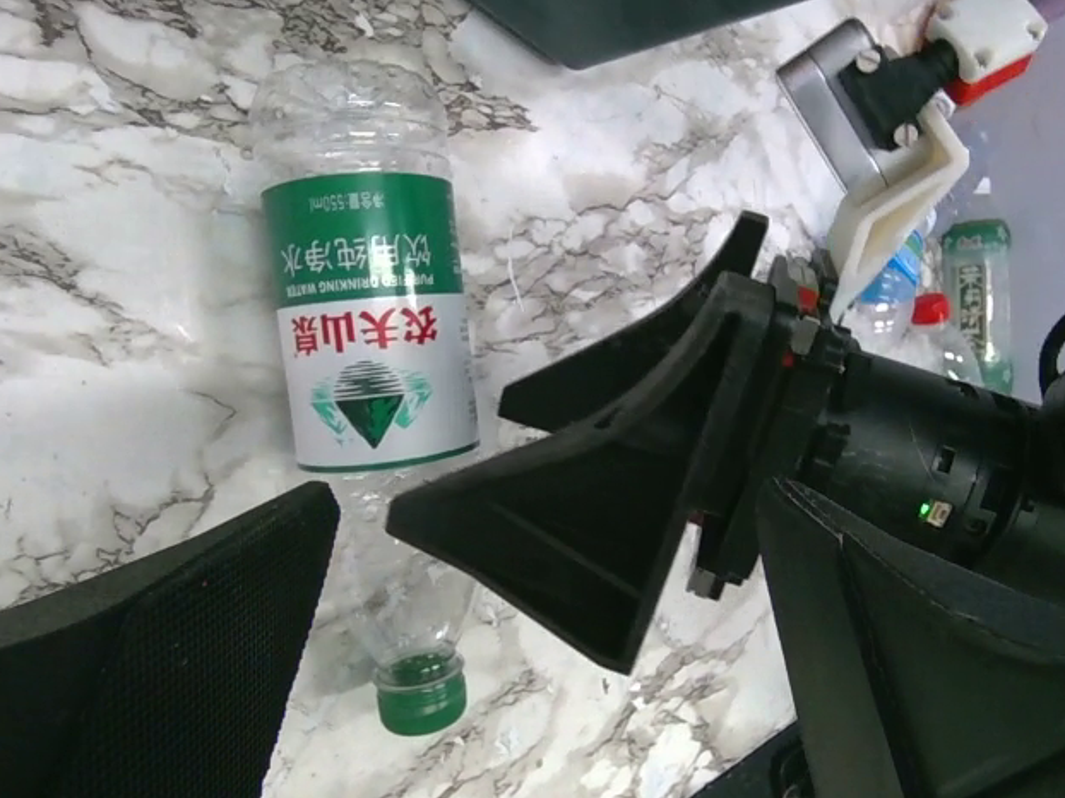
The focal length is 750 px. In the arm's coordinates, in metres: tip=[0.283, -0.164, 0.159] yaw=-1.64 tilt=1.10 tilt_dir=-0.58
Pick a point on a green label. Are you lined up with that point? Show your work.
Green label: at (358, 226)
Going straight down, the gripper lands at: (247, 459)
Offset right in the image ≈ 0.010 m
Offset up in the image ≈ 0.073 m
Image right, in the arm's axes = (cos(yaw), sin(yaw)) = (cos(-1.64), sin(-1.64)) = (-0.069, -0.998)
Image up, in the arm's axes = (-sin(yaw), cos(yaw)) = (0.998, -0.069)
Move = offset right * image right + offset up * image up = 0.010 * (-0.069, -0.998) + 0.073 * (0.998, -0.069) = (0.072, -0.015) m
Goal = tip + move = (0.283, -0.164) + (0.072, -0.015) = (0.355, -0.179) m
Length of the move = sqrt(0.072^2 + (-0.015)^2) = 0.074 m
Lined up (within 0.02 m)? 0.074 >= 0.02, so no
